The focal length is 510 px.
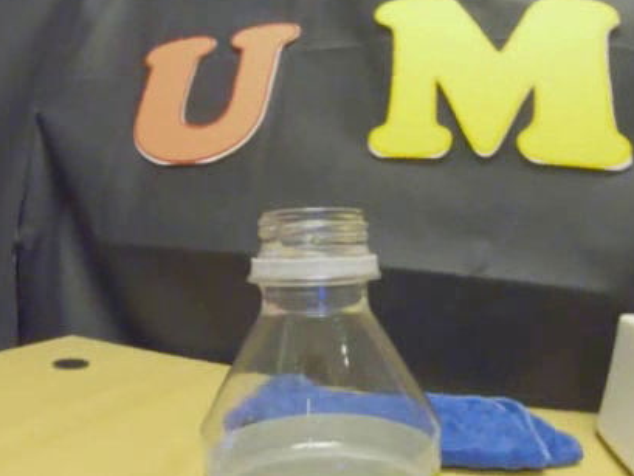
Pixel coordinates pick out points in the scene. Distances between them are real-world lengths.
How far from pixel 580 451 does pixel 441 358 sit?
0.248m

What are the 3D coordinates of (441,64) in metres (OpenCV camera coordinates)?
(0.176, -0.297, 0.679)

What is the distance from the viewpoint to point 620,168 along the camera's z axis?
1.782 feet

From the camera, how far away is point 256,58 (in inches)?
32.79

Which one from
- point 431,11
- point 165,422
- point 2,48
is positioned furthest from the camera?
point 2,48

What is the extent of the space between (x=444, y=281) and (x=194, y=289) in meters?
0.406

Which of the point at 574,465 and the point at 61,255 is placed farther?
the point at 61,255

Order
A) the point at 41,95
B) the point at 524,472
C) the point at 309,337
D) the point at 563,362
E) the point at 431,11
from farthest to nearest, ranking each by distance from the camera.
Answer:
the point at 41,95 > the point at 431,11 > the point at 563,362 > the point at 524,472 > the point at 309,337

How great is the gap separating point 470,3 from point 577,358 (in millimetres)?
615

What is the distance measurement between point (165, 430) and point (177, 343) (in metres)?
0.356

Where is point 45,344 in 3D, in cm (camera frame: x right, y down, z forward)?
(-50.7, 20.2, 80.4)

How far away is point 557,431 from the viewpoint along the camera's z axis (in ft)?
1.461

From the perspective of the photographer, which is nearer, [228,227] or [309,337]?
[309,337]

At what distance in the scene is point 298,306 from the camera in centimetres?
11.0

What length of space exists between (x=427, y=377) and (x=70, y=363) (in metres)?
0.543

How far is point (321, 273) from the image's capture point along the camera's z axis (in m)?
0.109

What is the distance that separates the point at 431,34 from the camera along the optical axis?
69.4 centimetres

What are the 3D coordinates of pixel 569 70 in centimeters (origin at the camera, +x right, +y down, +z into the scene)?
(34.0, -28.1, 59.4)

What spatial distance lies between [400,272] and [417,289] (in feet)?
0.113

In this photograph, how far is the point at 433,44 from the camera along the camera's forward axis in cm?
69.0

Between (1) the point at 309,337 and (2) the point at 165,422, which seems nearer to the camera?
(1) the point at 309,337

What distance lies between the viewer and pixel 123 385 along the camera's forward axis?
0.600 metres

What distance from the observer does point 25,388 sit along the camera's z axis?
0.540 meters
